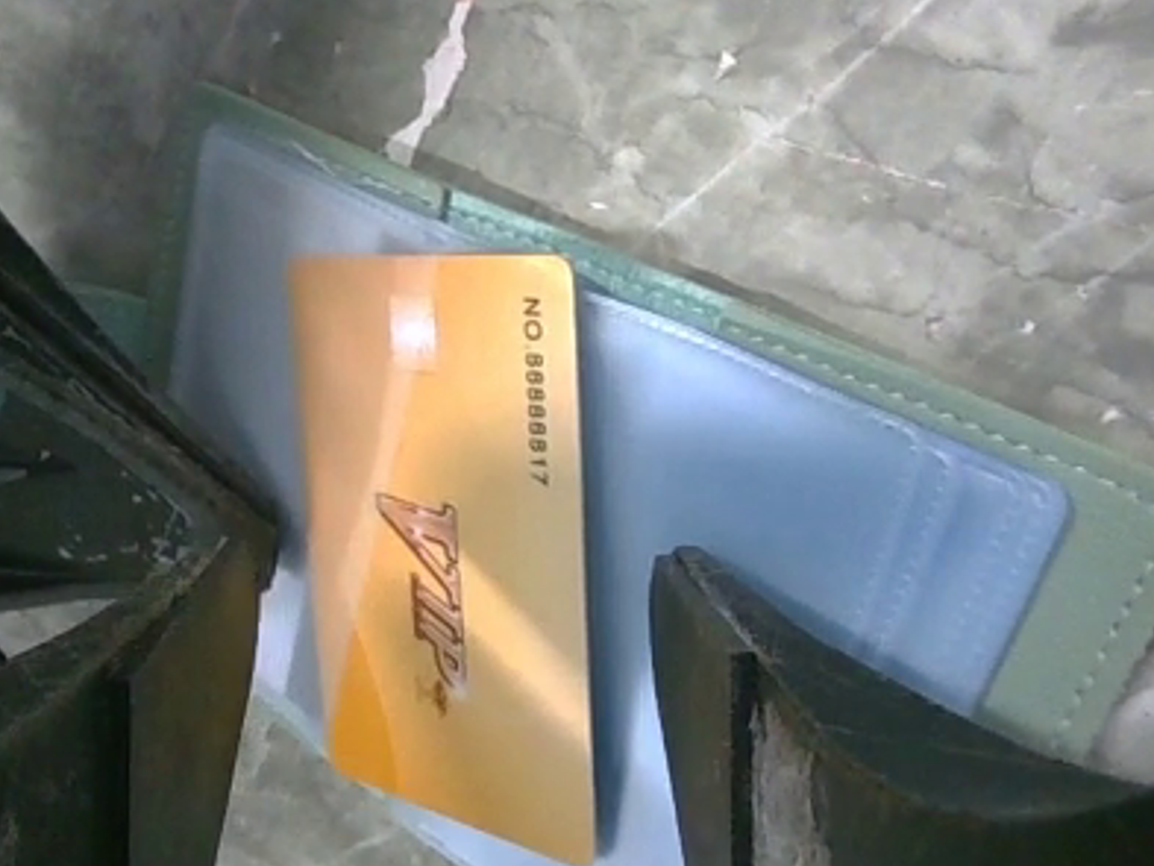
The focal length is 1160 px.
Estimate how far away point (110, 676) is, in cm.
10.1
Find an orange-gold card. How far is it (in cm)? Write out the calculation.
Pixel: (438, 362)
Opposite edges: (431, 255), (457, 818)
Size in pixels = √((457 - 431)² + (818 - 255)²) = 564 px
Actual size ≈ 8.5 cm
Depth = focal length × actual size / size in pixels = 1160 × 8.5 / 564 = 17.5 cm
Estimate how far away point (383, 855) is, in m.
0.206
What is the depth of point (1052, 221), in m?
0.124
